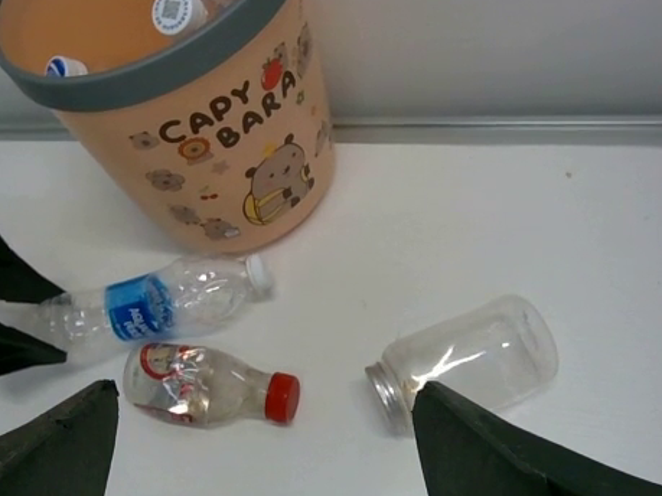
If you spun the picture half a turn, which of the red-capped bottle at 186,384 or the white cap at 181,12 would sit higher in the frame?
the red-capped bottle
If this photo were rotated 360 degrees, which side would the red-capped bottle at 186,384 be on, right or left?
left
